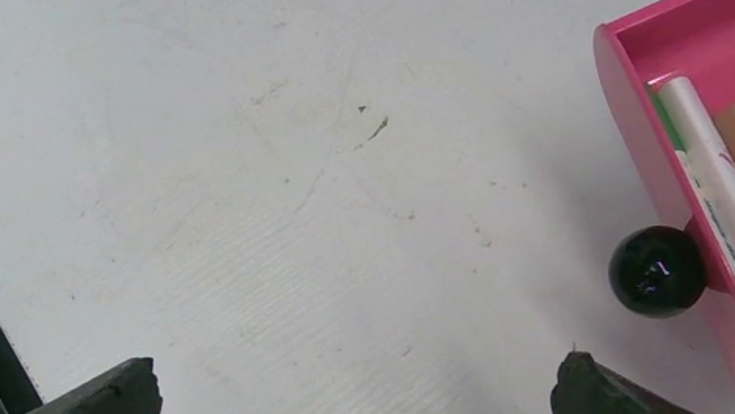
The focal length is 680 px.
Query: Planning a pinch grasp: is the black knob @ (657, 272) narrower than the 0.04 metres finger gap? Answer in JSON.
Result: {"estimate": true}
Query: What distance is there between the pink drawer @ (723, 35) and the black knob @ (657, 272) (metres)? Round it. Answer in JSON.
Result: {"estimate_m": 0.10}
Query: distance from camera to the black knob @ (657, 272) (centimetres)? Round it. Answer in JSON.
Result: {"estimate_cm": 22}
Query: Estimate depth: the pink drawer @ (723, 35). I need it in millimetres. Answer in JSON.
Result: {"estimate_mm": 243}
